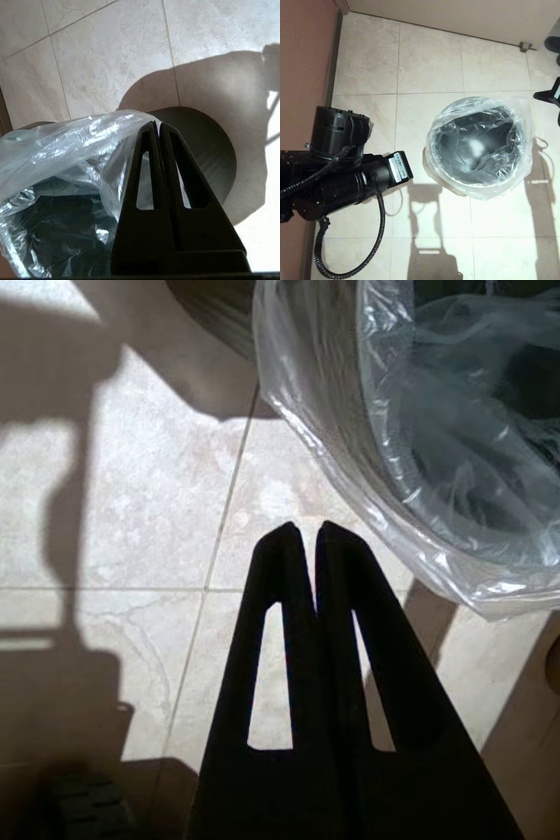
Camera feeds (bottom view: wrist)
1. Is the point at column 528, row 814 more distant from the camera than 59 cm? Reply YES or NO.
YES.
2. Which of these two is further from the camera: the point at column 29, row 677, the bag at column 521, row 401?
That would be the point at column 29, row 677.
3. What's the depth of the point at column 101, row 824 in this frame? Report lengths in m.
Close to 0.543 m.
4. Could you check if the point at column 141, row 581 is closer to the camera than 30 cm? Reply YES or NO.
NO.
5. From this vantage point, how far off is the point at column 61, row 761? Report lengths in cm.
60.3 cm.
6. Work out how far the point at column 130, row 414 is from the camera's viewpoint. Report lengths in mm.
I'd say 490 mm.
